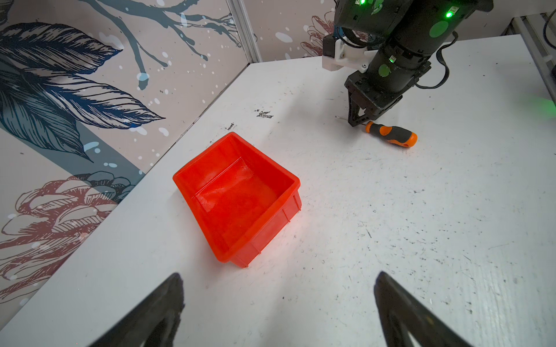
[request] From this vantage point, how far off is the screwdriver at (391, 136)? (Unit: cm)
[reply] 31.4
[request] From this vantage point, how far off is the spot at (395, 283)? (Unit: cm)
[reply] 8.2
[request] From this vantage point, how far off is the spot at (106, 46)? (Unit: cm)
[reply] 42.3
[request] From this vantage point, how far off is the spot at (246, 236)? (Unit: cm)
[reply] 22.9
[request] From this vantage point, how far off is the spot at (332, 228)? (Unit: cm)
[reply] 26.6
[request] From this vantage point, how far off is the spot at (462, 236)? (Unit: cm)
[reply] 21.8
